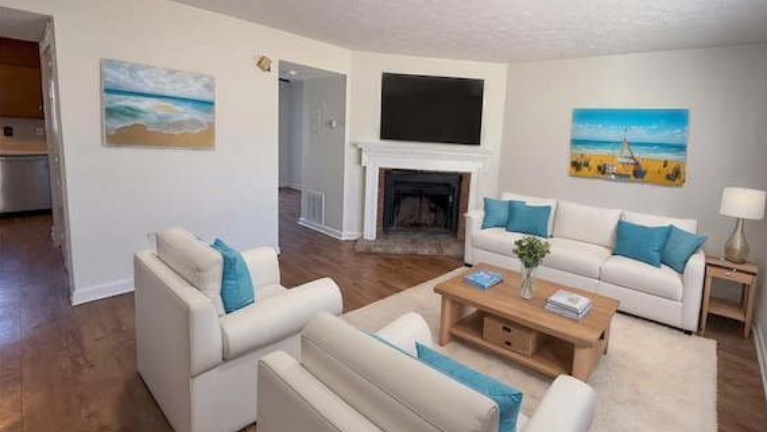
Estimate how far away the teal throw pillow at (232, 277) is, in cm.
182.8
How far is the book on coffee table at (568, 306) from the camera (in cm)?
243.4
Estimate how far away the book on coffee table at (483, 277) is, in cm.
286.5
